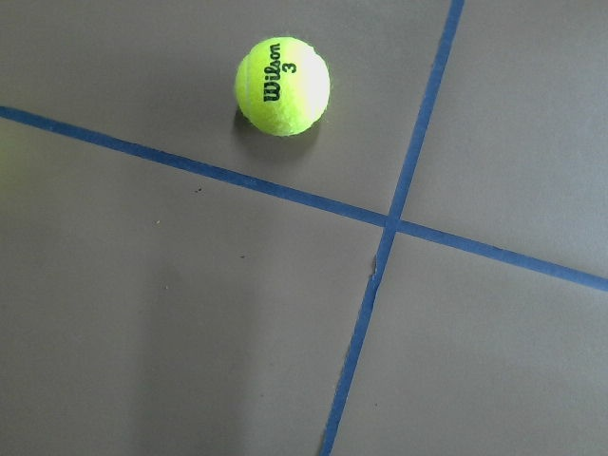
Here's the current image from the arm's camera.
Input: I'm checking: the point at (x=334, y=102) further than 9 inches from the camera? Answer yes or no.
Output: Yes.
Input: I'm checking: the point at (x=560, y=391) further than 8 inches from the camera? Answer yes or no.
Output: Yes.
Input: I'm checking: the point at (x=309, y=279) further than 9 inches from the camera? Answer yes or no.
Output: Yes.
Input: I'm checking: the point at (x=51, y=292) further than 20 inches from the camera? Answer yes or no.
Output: No.
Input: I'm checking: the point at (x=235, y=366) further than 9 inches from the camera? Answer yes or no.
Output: Yes.
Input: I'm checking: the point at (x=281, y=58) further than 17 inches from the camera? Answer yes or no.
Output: No.
